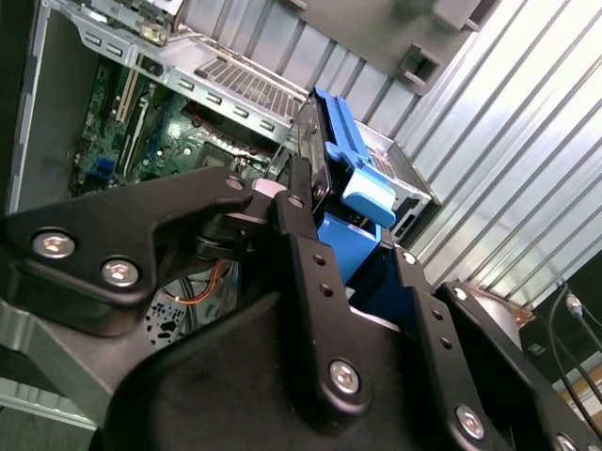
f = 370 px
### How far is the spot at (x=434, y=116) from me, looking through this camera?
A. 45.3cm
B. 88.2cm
A

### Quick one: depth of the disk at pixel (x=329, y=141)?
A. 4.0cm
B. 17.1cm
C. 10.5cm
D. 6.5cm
B

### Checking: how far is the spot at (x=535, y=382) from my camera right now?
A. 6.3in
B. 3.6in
B

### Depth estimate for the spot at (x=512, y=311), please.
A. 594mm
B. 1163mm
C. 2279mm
A

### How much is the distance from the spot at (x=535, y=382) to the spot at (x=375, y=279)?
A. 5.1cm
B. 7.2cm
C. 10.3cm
A

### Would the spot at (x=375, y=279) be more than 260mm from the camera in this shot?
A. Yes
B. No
B

